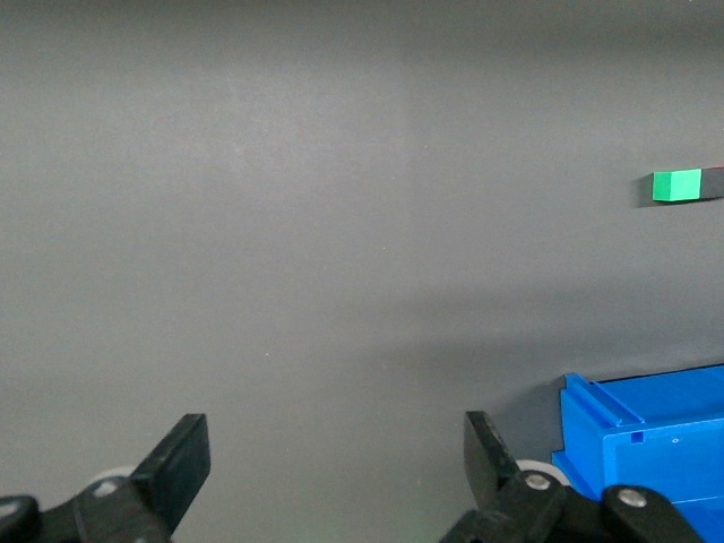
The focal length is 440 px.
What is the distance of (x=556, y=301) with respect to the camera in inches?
22.78

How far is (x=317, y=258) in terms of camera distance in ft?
1.859

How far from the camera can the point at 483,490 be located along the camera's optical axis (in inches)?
4.94

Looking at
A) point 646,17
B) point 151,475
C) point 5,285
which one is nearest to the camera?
point 151,475

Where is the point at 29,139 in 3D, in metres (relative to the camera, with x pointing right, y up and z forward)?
(-0.414, 0.169, 0.537)

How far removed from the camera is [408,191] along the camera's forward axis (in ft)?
1.807

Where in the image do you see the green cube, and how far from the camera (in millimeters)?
[678,186], 518 millimeters

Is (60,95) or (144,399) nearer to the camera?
(60,95)

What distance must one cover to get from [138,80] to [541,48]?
0.485m

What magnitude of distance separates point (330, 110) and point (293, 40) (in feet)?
0.298

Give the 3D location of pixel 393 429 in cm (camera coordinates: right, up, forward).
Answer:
(3.9, -21.4, 61.2)

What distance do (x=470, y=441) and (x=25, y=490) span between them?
75.7 centimetres

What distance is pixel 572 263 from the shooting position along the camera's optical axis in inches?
22.39

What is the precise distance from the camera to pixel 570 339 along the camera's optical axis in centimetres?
58.9

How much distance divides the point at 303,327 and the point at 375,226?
163mm

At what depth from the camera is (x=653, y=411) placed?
49.4 centimetres

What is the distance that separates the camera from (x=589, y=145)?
0.541 metres

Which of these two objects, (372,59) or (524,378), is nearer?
(372,59)
